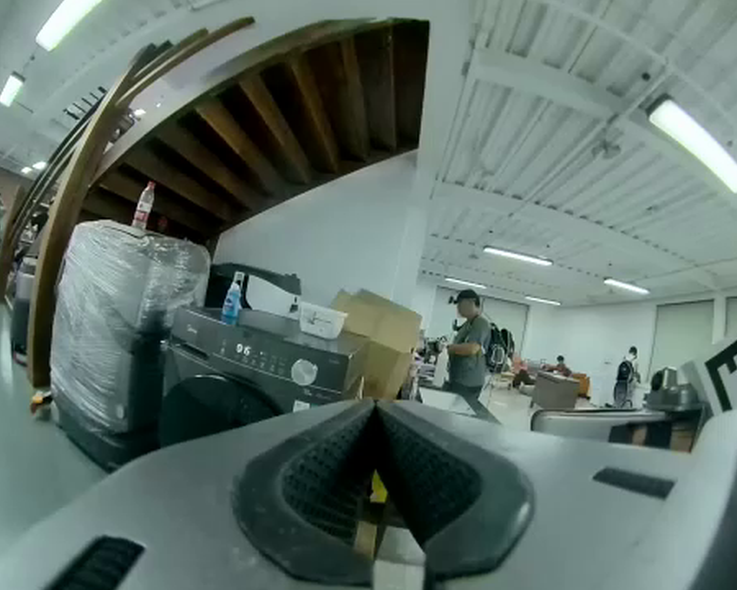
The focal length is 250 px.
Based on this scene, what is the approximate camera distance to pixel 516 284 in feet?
15.498

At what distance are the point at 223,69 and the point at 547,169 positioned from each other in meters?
2.620

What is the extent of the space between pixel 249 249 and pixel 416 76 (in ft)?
6.283

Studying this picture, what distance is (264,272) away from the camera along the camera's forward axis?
159.8 cm

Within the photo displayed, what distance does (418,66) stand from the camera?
121.7cm

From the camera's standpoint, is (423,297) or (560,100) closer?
(560,100)

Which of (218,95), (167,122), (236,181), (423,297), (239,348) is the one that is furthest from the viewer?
(423,297)

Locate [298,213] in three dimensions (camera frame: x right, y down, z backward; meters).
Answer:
(-0.610, -0.708, -2.049)

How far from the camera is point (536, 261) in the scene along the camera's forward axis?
342.0 cm

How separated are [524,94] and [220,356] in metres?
2.216

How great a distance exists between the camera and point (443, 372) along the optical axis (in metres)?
1.642

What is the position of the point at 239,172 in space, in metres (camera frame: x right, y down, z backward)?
(-0.996, -0.937, -1.654)

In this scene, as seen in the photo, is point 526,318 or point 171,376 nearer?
point 171,376

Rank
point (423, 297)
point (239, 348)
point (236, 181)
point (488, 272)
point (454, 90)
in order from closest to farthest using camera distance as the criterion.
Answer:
point (239, 348) < point (454, 90) < point (236, 181) < point (488, 272) < point (423, 297)

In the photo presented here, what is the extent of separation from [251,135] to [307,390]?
1.642 meters

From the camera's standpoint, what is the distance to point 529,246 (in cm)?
359.2

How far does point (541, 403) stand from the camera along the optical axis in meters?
3.790

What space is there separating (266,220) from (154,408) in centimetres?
169.9

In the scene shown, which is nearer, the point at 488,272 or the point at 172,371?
the point at 172,371

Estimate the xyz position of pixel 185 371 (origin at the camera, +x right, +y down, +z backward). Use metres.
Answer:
(-0.551, 0.237, -0.636)

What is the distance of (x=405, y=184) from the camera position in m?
2.060

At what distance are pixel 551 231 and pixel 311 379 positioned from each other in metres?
3.703

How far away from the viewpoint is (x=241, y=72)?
0.841m
